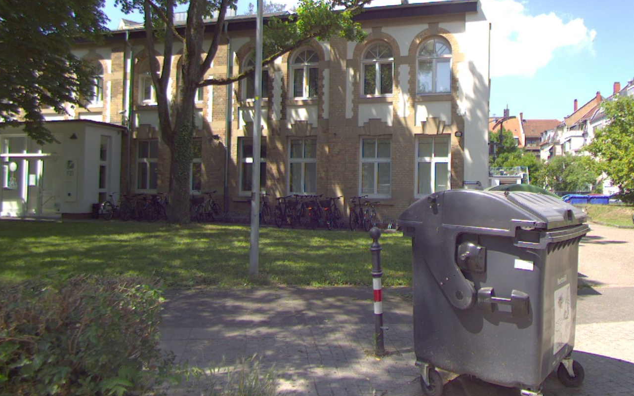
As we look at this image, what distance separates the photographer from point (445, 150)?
56.6 ft

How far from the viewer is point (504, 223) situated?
2.90 m

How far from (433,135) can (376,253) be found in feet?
33.1

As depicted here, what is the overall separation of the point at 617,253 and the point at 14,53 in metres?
15.7

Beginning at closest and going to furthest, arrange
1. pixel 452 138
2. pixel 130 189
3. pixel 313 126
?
1. pixel 452 138
2. pixel 313 126
3. pixel 130 189

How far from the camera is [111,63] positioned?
70.2ft

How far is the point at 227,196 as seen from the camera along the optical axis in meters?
19.8

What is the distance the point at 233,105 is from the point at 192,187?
3801 mm

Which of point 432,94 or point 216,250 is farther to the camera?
point 432,94

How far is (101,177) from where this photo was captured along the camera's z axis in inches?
815

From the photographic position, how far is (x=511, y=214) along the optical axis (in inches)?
113

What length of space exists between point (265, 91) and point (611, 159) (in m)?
19.4

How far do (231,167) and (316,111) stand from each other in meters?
4.12

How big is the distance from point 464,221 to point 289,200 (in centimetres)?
1599

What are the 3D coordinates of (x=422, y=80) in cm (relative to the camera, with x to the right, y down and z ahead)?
(396, -423, 1782)

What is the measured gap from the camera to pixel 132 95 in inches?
841

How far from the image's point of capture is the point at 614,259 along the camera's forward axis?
9316mm

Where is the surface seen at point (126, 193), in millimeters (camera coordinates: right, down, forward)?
(-8181, -206, 21518)

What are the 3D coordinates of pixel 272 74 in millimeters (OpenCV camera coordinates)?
(-1750, -4666, 19059)

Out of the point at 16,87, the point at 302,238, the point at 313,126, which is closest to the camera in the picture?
the point at 302,238

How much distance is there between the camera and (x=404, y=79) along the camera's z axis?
57.1ft

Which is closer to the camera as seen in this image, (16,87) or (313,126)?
(16,87)

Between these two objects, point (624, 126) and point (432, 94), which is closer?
point (432, 94)
